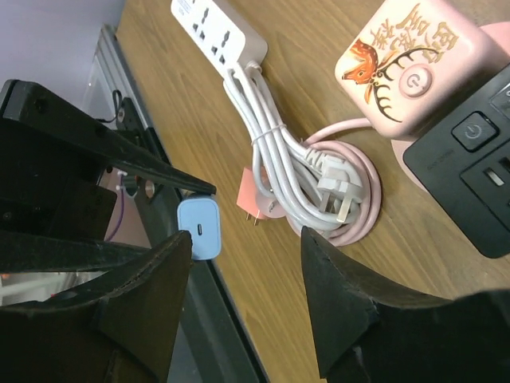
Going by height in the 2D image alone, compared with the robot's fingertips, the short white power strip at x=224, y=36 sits higher.
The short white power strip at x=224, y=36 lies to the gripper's left.
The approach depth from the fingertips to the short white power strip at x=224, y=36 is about 248 mm.
